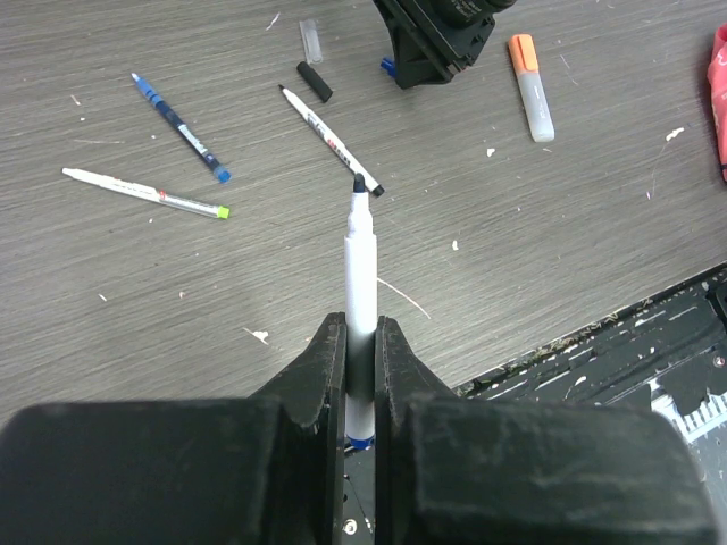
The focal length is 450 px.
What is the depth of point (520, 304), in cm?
41.1
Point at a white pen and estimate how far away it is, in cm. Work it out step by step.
Pixel: (322, 130)
Endpoints: (281, 85), (380, 194)
Span in pixels = √((380 - 281)² + (194 - 85)²) = 147 px
True span ≈ 13.3 cm
Distance = focal length × true span / span in pixels = 450 × 13.3 / 147 = 40.7 cm
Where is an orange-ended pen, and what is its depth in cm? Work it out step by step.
Pixel: (520, 44)
Endpoints: (518, 34), (544, 141)
Span in pixels = √((544 - 518)² + (141 - 34)²) = 110 px
True span ≈ 11.6 cm
Distance = focal length × true span / span in pixels = 450 × 11.6 / 110 = 47.5 cm
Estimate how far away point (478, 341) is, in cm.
39.5
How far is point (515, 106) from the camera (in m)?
0.454
